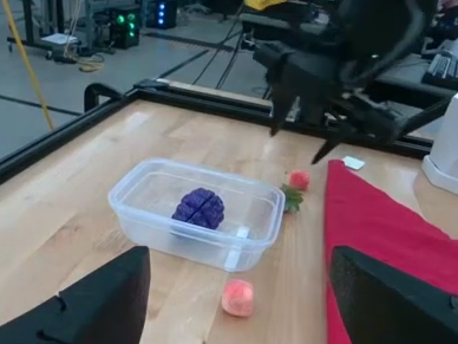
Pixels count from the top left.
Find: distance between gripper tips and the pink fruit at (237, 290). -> 22.6 cm
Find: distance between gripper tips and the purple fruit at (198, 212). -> 28.9 cm
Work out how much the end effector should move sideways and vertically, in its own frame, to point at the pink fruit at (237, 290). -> 1.4 cm right, then 12.9 cm down
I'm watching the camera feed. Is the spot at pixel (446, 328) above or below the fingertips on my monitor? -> below
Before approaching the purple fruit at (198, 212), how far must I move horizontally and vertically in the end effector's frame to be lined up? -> 2.1 cm left, then 9.2 cm down
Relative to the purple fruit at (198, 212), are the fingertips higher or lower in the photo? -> lower
